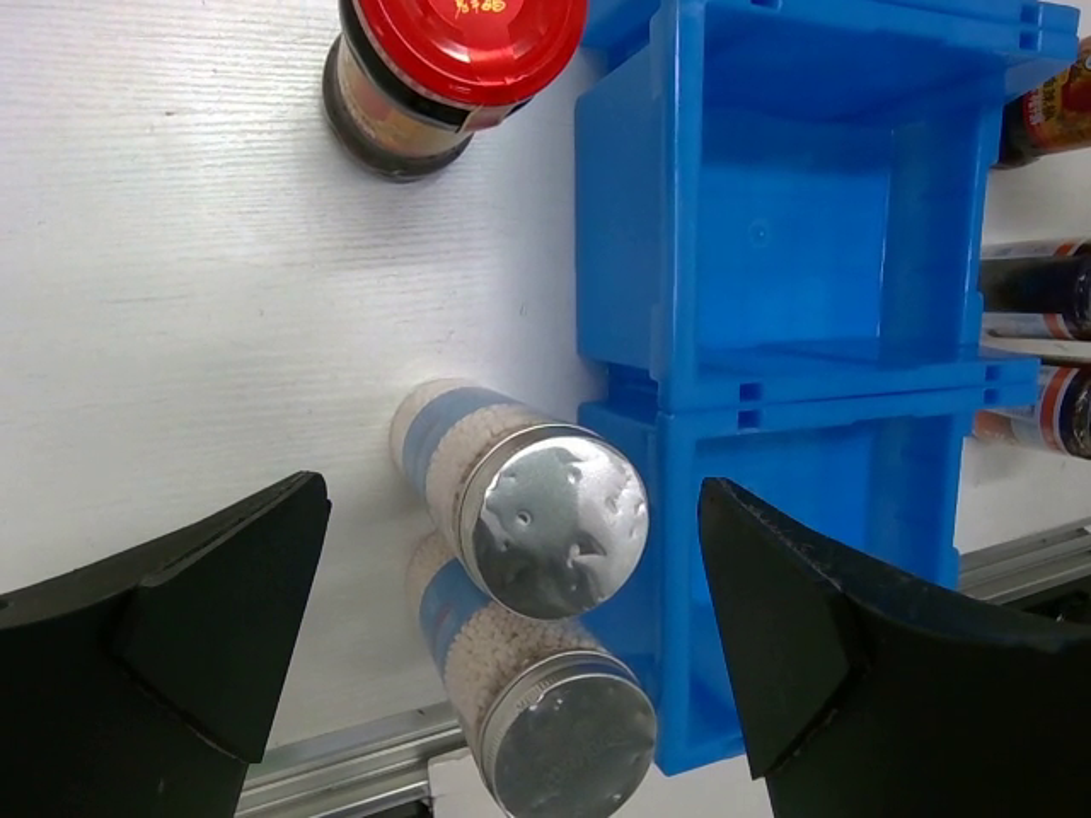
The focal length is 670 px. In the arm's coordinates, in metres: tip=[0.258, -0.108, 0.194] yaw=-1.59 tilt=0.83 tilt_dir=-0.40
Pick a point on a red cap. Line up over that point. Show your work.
Red cap: at (474, 51)
Going straight down, the gripper lands at: (378, 405)
Error right in the image ≈ 0.006 m
Error up in the image ≈ 0.109 m
Image right, in the arm's axes = (cos(yaw), sin(yaw)) = (cos(-1.59), sin(-1.59)) = (-0.019, -1.000)
Image up, in the arm's axes = (-sin(yaw), cos(yaw)) = (1.000, -0.019)
Move = error right · image right + error up · image up = 0.006 · (-0.019, -1.000) + 0.109 · (1.000, -0.019) = (0.109, -0.008) m
Goal = tip + move = (0.258, -0.108) + (0.109, -0.008) = (0.367, -0.116) m
Length of the move = √(0.109² + (-0.008)²) = 0.109 m
Already lined up (within 0.02 m)? 0.109 ≥ 0.02, so no
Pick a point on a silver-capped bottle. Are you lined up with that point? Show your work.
Silver-capped bottle: at (539, 506)
Going straight down, the gripper lands at: (378, 405)
Error right in the image ≈ 0.022 m
Error up in the image ≈ -0.015 m
Image right, in the arm's axes = (cos(yaw), sin(yaw)) = (cos(-1.59), sin(-1.59)) = (-0.019, -1.000)
Image up, in the arm's axes = (-sin(yaw), cos(yaw)) = (1.000, -0.019)
Move = error right · image right + error up · image up = 0.022 · (-0.019, -1.000) + (-0.015) · (1.000, -0.019) = (-0.015, -0.022) m
Goal = tip + move = (0.258, -0.108) + (-0.015, -0.022) = (0.243, -0.130) m
Length of the move = √((-0.015)² + (-0.022)²) = 0.027 m
Lined up (within 0.02 m)? 0.027 ≥ 0.02, so no
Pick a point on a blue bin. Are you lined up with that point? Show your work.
Blue bin: at (786, 157)
Going straight down, the gripper lands at: (378, 405)
Error right in the image ≈ 0.226 m
Error up in the image ≈ 0.132 m
Image right, in the arm's axes = (cos(yaw), sin(yaw)) = (cos(-1.59), sin(-1.59)) = (-0.019, -1.000)
Image up, in the arm's axes = (-sin(yaw), cos(yaw)) = (1.000, -0.019)
Move = error right · image right + error up · image up = 0.226 · (-0.019, -1.000) + 0.132 · (1.000, -0.019) = (0.128, -0.229) m
Goal = tip + move = (0.258, -0.108) + (0.128, -0.229) = (0.386, -0.337) m
Length of the move = √(0.128² + (-0.229)²) = 0.262 m
Lined up (within 0.02 m)? 0.262 ≥ 0.02, so no
